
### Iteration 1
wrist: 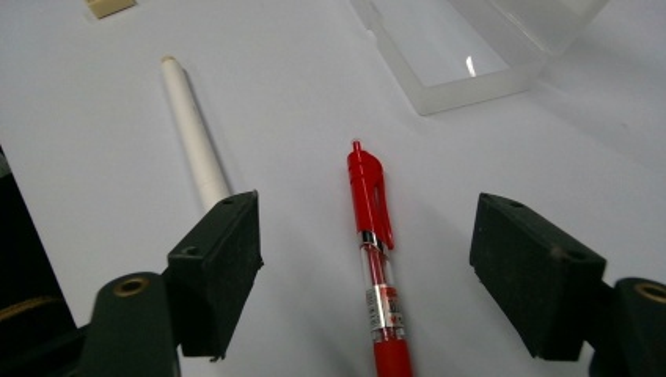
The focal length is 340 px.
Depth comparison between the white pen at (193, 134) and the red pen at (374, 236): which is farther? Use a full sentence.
From the camera's viewpoint, the farther of the white pen at (193, 134) and the red pen at (374, 236) is the white pen.
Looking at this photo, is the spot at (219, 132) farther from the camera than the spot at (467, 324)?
Yes.

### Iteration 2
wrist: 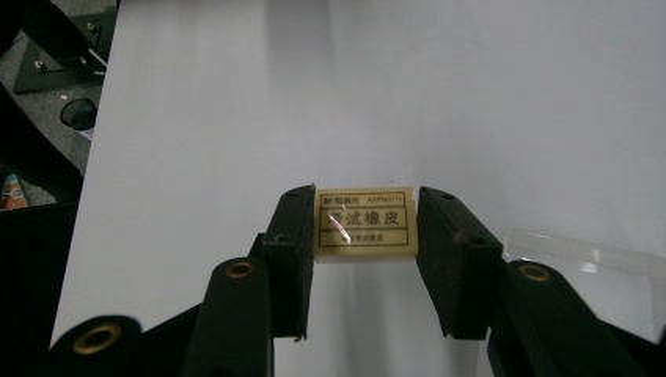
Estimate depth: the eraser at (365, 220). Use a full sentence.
The z-distance from the camera to the eraser at (365, 220) is 9.1 cm.
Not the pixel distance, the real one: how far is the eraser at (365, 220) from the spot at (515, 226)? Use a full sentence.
The spot at (515, 226) lies at a distance from the eraser at (365, 220) of about 10.4 cm.
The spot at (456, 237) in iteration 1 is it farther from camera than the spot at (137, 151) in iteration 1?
No.
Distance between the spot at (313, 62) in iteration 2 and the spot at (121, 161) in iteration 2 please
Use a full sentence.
distance from the spot at (313, 62) in iteration 2 to the spot at (121, 161) in iteration 2 is roughly 12.2 cm

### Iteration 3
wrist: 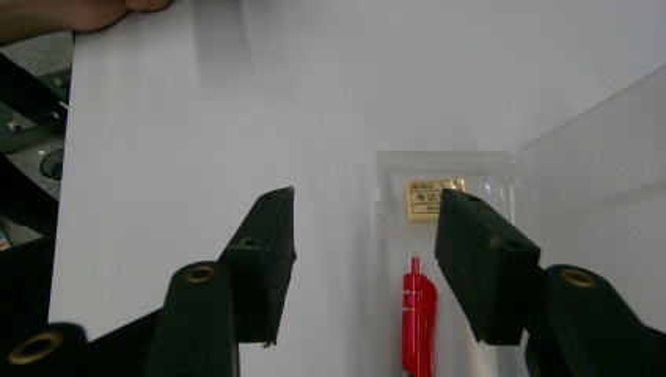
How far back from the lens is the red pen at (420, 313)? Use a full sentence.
The estimated depth of the red pen at (420, 313) from the camera is 15.9 cm.
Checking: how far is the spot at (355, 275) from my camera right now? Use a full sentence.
In camera coordinates, the spot at (355, 275) has a depth of 17.9 cm.
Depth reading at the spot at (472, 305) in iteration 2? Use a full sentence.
The z-distance from the camera to the spot at (472, 305) in iteration 2 is 6.7 cm.
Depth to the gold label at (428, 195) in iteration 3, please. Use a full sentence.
The gold label at (428, 195) in iteration 3 has a depth from the camera of 18.0 cm.
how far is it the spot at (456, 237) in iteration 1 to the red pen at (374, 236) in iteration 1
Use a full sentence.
The direct distance between the spot at (456, 237) in iteration 1 and the red pen at (374, 236) in iteration 1 works out to 3.6 cm.
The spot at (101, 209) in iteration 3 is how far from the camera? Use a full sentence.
Seen from the camera, the spot at (101, 209) in iteration 3 lies at a depth of 21.2 cm.
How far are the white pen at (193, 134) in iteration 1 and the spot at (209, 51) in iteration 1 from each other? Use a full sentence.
The segment joining the white pen at (193, 134) in iteration 1 and the spot at (209, 51) in iteration 1 has a length of 8.6 cm.
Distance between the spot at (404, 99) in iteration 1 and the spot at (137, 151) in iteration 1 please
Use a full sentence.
distance from the spot at (404, 99) in iteration 1 to the spot at (137, 151) in iteration 1 is roughly 15.5 cm
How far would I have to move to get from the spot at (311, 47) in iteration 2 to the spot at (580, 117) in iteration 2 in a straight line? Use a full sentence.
The direct distance between the spot at (311, 47) in iteration 2 and the spot at (580, 117) in iteration 2 works out to 15.6 cm.
